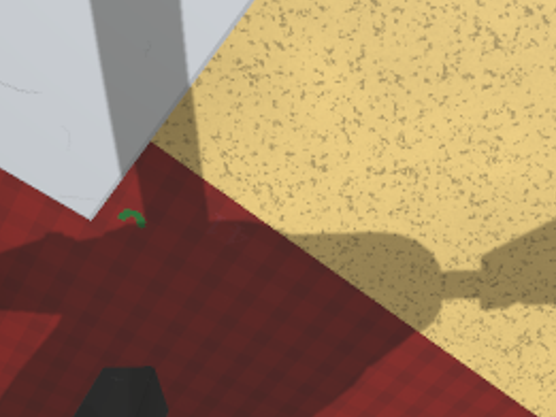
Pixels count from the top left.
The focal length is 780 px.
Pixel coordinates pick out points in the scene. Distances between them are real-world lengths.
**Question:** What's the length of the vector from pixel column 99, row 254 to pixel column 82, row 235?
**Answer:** Just about 0.7 centimetres.

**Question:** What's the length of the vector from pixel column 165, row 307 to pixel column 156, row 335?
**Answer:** Just about 1.1 centimetres.

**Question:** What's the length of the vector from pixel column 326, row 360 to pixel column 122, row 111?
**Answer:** Just about 10.4 centimetres.

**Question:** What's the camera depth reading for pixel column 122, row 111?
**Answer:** I'd say 15.9 centimetres.

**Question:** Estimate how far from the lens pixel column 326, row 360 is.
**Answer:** The depth is 23.0 centimetres.

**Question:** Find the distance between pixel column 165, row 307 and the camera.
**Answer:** It's about 22.6 centimetres away.

